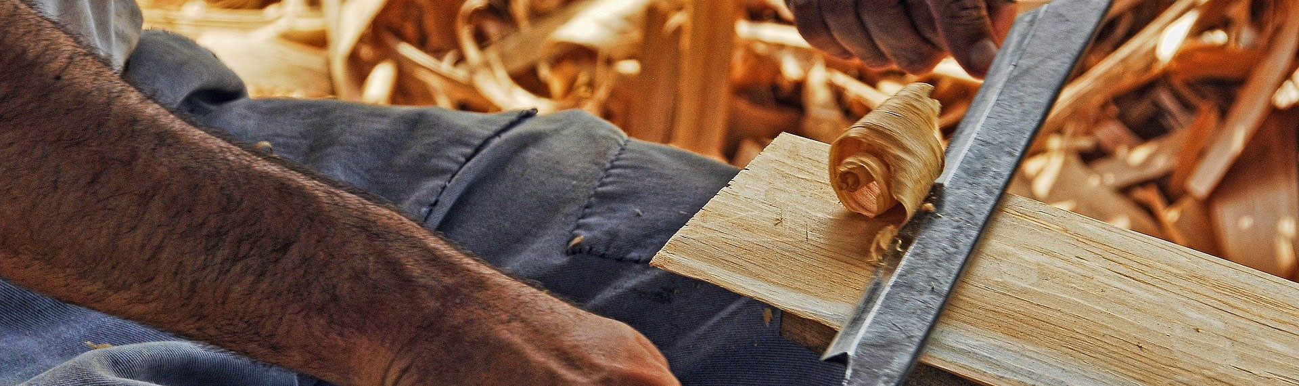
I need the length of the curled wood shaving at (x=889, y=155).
7.5 cm or so.
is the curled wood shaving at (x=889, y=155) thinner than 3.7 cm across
nope
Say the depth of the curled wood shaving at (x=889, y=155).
About 61.6 cm.
